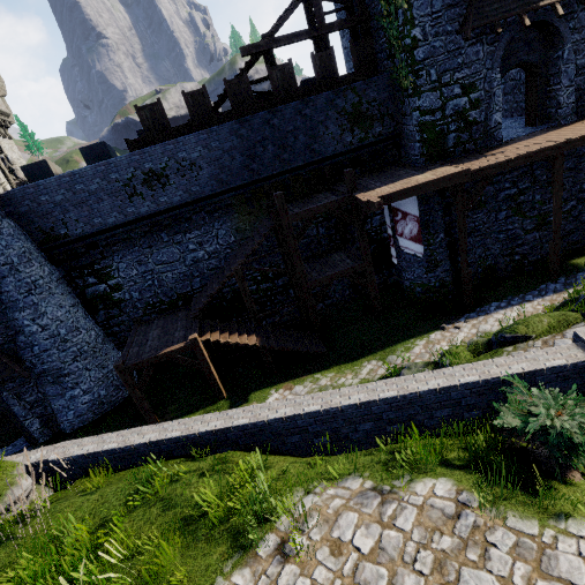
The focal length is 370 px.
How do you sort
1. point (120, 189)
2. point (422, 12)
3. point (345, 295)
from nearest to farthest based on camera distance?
point (422, 12) → point (120, 189) → point (345, 295)

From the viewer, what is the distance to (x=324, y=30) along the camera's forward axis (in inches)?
668

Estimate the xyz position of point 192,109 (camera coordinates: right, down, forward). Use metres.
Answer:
(-4.43, -8.09, 16.68)

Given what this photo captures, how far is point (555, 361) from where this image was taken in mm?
6500

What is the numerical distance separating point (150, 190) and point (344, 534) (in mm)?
15718

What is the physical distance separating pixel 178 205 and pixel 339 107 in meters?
8.57

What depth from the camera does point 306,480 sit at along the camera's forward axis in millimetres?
6043

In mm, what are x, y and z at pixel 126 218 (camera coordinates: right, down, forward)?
(-7440, -3288, 16832)

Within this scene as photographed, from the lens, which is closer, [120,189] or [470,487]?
[470,487]

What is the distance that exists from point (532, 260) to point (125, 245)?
19.5 meters

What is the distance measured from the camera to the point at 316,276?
16901 millimetres

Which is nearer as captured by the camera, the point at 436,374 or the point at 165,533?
the point at 165,533

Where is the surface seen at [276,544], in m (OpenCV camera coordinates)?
(-0.22, 3.47, 4.98)

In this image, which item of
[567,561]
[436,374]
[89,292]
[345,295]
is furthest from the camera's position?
[345,295]

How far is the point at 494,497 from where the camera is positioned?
443 cm

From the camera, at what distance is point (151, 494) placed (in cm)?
643

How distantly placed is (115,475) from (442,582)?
21.5ft

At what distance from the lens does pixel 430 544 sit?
14.5 ft

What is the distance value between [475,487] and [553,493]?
92 cm

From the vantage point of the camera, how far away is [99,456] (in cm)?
801

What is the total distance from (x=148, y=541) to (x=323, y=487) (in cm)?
278

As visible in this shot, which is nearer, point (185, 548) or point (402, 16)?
point (185, 548)

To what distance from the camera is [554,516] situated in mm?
4352
